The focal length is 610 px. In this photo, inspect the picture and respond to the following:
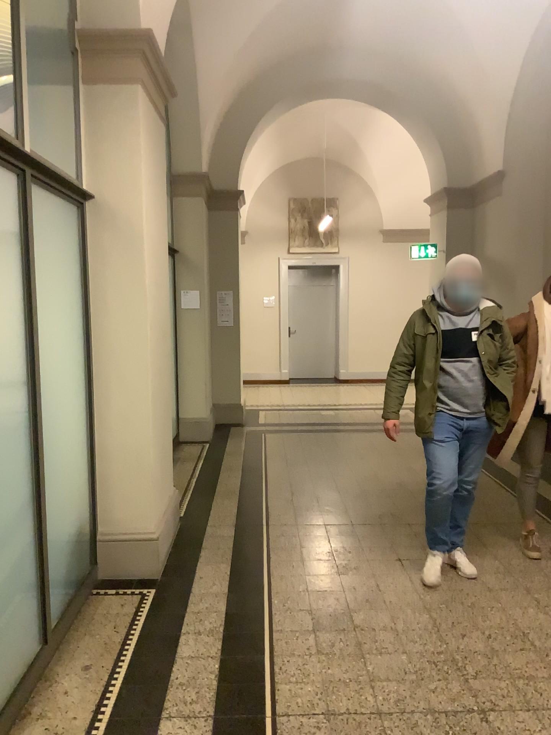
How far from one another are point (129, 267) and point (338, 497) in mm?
2560

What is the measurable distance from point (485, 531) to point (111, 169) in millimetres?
3383

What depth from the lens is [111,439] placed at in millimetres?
3512

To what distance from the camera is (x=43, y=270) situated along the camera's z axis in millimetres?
2980

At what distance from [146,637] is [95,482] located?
0.99 meters

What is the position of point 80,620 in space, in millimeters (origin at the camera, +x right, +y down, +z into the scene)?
(-958, 1288, 3014)

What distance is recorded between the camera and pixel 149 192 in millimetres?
3615

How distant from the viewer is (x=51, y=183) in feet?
8.75

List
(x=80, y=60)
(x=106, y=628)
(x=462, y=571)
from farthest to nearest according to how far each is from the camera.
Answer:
(x=462, y=571), (x=80, y=60), (x=106, y=628)

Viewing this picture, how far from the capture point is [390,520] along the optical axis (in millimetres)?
4438

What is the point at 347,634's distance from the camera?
2912mm

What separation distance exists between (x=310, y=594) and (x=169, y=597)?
0.76 meters

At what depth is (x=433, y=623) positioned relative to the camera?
3.02 m

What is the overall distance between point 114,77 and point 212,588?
2873mm

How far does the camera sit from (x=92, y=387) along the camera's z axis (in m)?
3.44

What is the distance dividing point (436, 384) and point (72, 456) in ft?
6.75

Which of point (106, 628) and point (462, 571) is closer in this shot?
point (106, 628)

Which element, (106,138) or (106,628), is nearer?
(106,628)

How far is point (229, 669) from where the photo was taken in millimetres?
2645

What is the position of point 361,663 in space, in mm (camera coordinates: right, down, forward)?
(385, 1338, 2688)

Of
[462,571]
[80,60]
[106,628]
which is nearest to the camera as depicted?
[106,628]

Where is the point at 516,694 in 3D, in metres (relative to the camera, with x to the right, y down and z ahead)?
(0.98, 1.36, 2.48)
